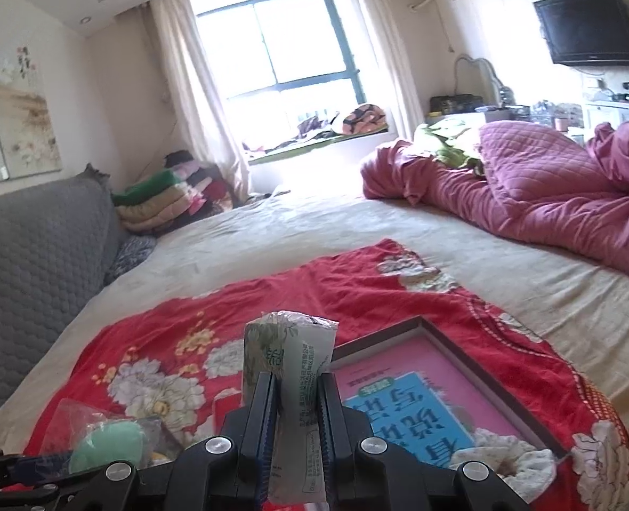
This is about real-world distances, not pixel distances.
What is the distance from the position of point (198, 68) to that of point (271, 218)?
198.2 cm

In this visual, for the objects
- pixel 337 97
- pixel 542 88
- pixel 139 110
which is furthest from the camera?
pixel 337 97

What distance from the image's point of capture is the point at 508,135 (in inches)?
36.43

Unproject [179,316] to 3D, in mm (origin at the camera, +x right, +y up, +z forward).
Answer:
(-321, -138, 727)

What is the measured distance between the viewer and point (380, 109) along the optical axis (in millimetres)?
3070

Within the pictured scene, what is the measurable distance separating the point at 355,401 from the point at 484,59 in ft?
10.79

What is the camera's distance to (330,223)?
1.16m

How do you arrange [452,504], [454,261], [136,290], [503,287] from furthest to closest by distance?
[136,290], [454,261], [503,287], [452,504]

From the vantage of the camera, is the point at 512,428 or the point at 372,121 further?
the point at 372,121

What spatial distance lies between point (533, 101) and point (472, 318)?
2.66m

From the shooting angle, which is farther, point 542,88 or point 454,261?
point 542,88

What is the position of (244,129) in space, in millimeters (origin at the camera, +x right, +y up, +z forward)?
(-759, 1422, 3437)

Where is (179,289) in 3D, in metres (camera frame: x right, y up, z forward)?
(-0.410, -0.097, 0.944)

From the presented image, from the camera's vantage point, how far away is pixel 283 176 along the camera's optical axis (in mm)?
3048

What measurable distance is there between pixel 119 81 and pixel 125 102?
0.837ft

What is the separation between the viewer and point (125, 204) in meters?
1.87

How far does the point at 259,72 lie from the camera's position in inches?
131.01

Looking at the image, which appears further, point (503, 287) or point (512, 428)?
point (503, 287)

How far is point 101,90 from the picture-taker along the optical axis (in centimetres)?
242.2

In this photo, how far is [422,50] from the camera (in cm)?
283.5

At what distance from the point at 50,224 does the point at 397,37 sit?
125.30 inches

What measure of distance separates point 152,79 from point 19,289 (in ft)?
8.42

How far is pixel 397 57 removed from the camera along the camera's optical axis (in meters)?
2.70
